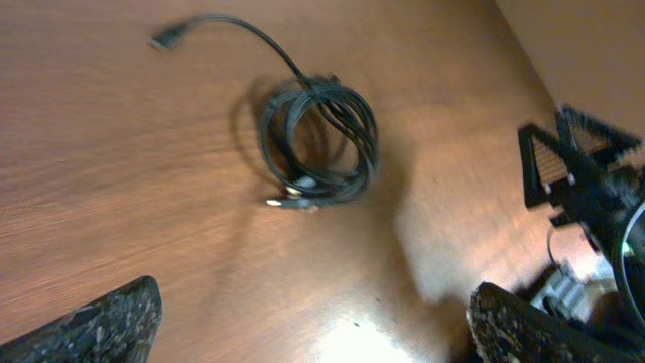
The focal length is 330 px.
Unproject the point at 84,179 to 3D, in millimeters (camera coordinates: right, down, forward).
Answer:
(-199, -2, 269)

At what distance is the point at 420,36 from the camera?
0.60 m

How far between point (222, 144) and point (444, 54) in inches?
19.07

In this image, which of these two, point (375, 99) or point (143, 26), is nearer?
point (143, 26)

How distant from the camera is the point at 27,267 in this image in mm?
234

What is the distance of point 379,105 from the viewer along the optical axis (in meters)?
0.48

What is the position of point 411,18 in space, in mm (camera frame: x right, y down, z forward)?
(164, -306, 608)

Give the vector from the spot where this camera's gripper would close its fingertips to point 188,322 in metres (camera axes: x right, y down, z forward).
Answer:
(-0.111, 0.082, 0.175)

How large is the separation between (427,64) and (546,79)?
431 mm

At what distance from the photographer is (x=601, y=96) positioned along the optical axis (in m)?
0.72

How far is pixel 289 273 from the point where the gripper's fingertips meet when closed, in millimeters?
240

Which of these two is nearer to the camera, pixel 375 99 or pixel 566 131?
pixel 566 131

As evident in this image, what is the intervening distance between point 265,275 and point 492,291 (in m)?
0.25

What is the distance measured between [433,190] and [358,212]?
144 millimetres

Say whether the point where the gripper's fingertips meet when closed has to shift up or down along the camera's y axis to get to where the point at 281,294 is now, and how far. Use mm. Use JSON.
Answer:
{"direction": "down", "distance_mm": 75}

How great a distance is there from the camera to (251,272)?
1.013 ft

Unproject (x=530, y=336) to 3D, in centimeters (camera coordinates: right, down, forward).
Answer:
(4.6, 3.5, 7.3)

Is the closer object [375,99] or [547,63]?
[375,99]

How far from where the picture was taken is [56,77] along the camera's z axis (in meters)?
0.28

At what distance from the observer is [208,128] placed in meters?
0.34

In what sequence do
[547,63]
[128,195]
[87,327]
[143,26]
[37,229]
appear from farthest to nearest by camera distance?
[547,63]
[143,26]
[128,195]
[37,229]
[87,327]

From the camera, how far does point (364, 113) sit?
1.264ft

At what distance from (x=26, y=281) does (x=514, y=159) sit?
696 millimetres

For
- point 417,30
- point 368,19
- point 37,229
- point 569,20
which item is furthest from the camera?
point 569,20

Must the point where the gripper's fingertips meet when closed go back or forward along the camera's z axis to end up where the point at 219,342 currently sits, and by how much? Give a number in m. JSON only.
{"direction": "forward", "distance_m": 0.180}

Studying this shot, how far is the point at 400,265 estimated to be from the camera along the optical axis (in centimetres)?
39.5
